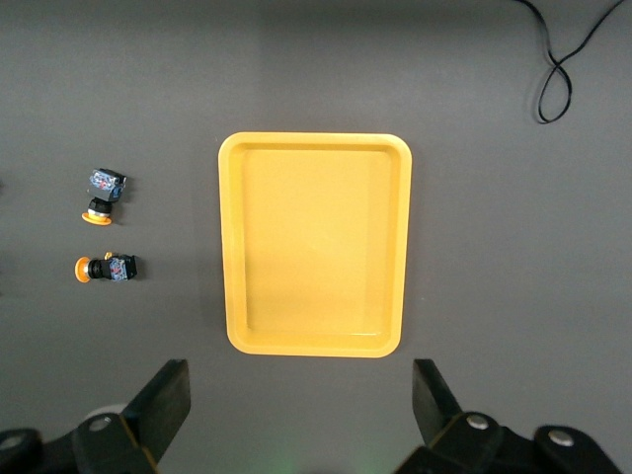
> Quick check: the yellow tray seen at (314, 202) wider than 60 cm?
No
> Tell me the distance between the camera and the yellow tray seen at (314, 202).
56.2 cm
